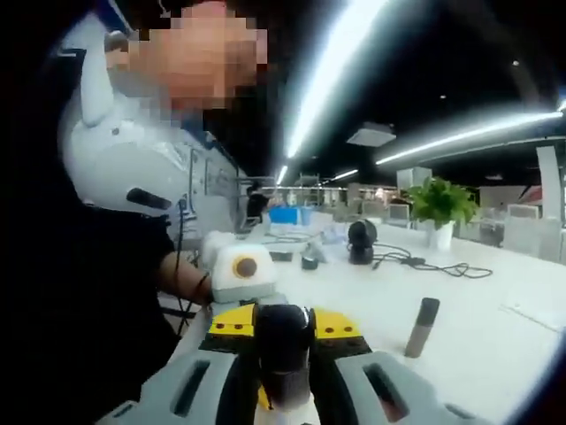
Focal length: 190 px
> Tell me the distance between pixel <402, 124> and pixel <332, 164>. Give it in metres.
About 2.83 m apart.
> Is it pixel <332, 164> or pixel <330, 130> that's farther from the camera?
Pixel <332, 164> is deeper.
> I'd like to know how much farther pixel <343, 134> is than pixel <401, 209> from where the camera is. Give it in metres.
Depth difference is 0.83 m.
